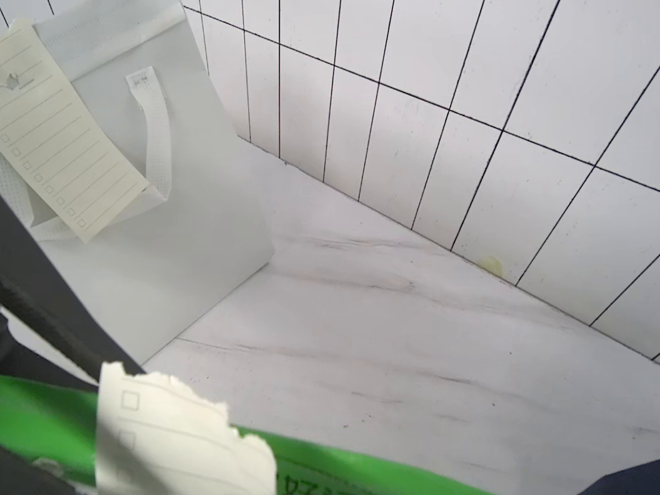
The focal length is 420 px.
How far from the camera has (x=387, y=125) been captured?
1.602 feet

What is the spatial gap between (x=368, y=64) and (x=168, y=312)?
314mm

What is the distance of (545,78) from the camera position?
0.378 meters

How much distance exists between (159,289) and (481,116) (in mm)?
334

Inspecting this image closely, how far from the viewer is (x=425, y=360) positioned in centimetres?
40.8

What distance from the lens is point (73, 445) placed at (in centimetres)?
10.2

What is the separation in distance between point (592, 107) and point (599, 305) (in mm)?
183

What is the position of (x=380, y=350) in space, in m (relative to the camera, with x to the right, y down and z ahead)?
(0.046, 0.095, 0.412)

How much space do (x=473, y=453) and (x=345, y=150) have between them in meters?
0.345

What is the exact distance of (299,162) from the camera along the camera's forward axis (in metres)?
0.600

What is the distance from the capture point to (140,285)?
0.351 meters

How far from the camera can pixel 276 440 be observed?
0.307 ft

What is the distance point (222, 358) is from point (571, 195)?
0.347m

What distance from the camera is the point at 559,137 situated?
394 millimetres

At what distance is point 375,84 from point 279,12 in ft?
0.462

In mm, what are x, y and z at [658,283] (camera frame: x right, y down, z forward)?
(281, 32, 405)

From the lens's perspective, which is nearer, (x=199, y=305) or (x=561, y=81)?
(x=561, y=81)

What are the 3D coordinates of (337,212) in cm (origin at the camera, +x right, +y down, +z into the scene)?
(0.5, -3.9, 53.1)

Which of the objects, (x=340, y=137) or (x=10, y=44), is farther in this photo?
(x=340, y=137)

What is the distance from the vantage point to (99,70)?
31.2cm

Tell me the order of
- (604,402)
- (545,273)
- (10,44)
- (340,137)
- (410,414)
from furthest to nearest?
(340,137) → (545,273) → (604,402) → (410,414) → (10,44)

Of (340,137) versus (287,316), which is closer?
(287,316)

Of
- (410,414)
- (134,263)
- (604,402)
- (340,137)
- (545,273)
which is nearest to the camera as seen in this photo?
(134,263)
